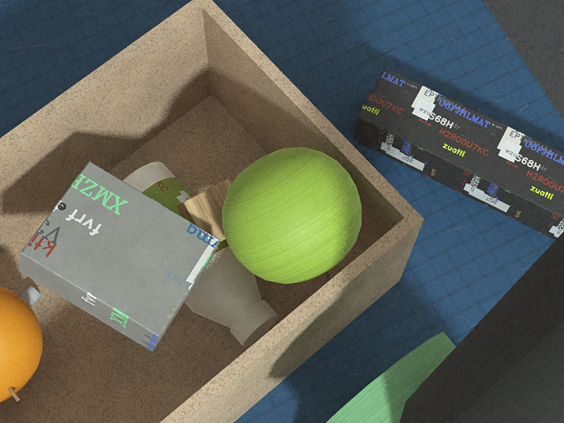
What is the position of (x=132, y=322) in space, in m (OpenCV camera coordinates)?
(-0.083, 0.062, 0.585)

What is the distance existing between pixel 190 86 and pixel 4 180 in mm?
152

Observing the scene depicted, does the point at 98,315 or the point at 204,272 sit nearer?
the point at 98,315

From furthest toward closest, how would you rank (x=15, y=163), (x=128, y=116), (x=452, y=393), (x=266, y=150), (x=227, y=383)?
(x=266, y=150) > (x=128, y=116) > (x=15, y=163) > (x=227, y=383) > (x=452, y=393)

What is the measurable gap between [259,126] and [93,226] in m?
0.163

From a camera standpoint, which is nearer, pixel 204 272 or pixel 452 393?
pixel 452 393

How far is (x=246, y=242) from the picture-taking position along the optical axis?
0.581 meters

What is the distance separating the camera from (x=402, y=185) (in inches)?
29.14

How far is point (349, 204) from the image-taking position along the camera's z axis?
585mm

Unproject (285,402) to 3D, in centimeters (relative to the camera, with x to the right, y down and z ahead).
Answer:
(0.3, 12.5, 68.4)

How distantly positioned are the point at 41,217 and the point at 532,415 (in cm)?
41.3

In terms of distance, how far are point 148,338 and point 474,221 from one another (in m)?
0.260

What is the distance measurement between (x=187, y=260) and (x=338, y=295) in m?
0.090

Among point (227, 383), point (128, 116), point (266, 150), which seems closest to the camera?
point (227, 383)

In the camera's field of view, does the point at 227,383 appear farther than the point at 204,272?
No

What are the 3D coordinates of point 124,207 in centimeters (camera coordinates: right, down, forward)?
(-9.2, -0.2, 61.0)

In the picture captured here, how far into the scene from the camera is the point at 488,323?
43.5 centimetres

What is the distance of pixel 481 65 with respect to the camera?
77.5 cm

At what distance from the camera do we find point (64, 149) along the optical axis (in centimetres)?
66.6

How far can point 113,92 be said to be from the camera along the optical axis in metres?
0.655

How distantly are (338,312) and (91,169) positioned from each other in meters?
0.172

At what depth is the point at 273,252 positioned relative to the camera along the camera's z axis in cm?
57.6

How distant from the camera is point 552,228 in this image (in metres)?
0.713
